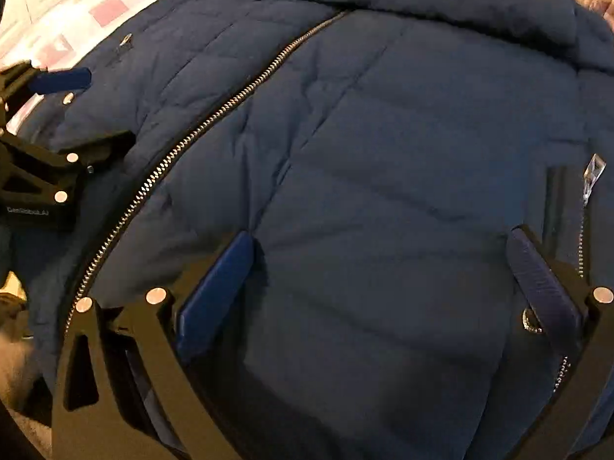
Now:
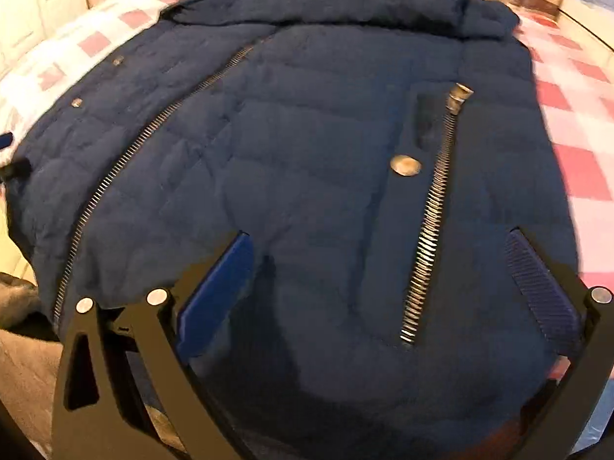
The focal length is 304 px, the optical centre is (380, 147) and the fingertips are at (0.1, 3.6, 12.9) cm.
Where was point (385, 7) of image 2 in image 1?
[489, 9]
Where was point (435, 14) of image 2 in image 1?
[555, 33]
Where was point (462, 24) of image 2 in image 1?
[578, 47]
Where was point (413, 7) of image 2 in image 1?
[528, 17]
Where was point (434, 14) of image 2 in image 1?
[554, 33]
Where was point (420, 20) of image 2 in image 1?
[535, 35]
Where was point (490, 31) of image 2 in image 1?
[606, 60]
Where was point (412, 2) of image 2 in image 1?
[525, 10]
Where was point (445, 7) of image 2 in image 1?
[566, 24]
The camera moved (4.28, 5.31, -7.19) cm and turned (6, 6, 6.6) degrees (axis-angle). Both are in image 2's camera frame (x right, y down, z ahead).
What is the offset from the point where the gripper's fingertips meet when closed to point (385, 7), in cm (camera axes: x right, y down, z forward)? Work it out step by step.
In image 1: (489, 9)
Lens distortion: too large to triangulate
Depth ≈ 29.4 cm
Right of the camera ≈ 0.5 cm
Down from the camera ≈ -14.6 cm
Offset = (right, down, depth) - fingertips = (0.5, -14.6, 29.4) - (0.1, 3.6, 12.9) = (0.4, -18.2, 16.5) cm
Would closing now pinch that exact spot? no
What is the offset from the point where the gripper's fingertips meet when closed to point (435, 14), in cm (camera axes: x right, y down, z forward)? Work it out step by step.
In image 1: (555, 33)
Lens distortion: too large to triangulate
Depth ≈ 28.5 cm
Right of the camera ≈ 5.5 cm
Down from the camera ≈ -13.5 cm
Offset = (right, down, depth) - fingertips = (5.5, -13.5, 28.5) - (0.1, 3.6, 12.9) = (5.4, -17.1, 15.6) cm
Would closing now pinch that exact spot? no
